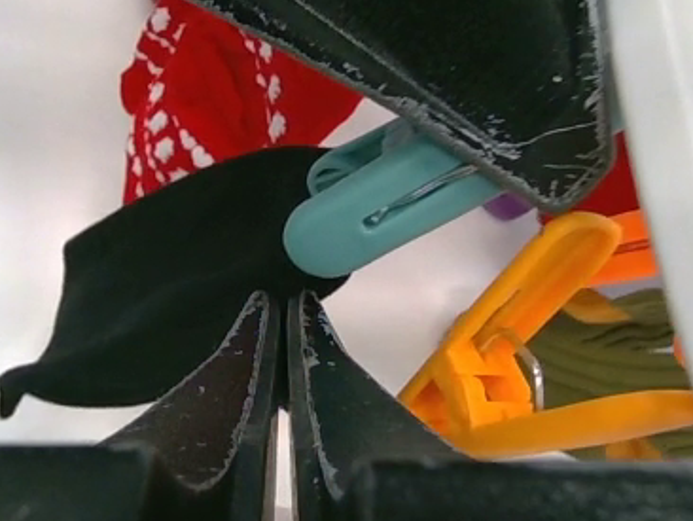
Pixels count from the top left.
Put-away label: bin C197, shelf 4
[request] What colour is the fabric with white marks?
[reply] Red.
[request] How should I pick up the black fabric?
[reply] Pinch an edge and lift gently.
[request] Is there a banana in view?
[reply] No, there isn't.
[request] Nearer to camera: point 116,196, or point 510,156?
[reply] point 510,156
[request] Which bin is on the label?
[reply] The label says bin C197.
[request] how far away is the teal clip at pixel 362,211 from the camera in this shot
[reply] approx. 121 millimeters
